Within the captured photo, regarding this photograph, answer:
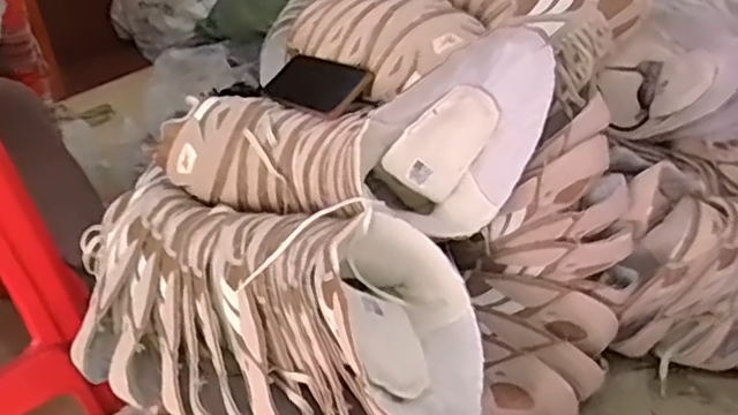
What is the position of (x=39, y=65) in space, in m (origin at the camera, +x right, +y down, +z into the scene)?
(-0.560, -0.242, 1.181)

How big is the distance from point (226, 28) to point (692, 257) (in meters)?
1.607

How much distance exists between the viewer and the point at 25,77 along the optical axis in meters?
1.164

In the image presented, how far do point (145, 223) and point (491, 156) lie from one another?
39.0cm

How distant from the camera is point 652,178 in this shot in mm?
780

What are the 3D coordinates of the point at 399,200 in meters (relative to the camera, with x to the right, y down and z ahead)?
(0.036, -0.009, 0.821)

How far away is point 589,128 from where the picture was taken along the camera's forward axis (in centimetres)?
75.2

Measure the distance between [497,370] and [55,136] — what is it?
72.9 cm

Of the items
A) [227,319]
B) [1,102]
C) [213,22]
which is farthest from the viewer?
[213,22]

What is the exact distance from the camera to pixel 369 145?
749 mm

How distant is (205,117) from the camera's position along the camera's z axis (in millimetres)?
797

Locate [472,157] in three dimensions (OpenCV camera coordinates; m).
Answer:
(0.111, -0.054, 0.748)

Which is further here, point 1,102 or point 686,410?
point 1,102

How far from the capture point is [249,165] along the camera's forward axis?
2.654 feet

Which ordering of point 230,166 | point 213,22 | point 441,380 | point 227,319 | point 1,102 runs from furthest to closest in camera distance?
point 213,22, point 1,102, point 230,166, point 227,319, point 441,380

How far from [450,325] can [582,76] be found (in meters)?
0.379

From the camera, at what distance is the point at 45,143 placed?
101.1cm

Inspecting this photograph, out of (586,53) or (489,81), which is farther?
(586,53)

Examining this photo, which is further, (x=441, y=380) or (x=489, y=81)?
(x=489, y=81)

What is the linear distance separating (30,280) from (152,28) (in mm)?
1509

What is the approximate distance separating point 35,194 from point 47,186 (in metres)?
0.023

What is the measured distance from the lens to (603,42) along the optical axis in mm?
856

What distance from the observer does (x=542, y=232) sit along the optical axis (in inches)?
29.92
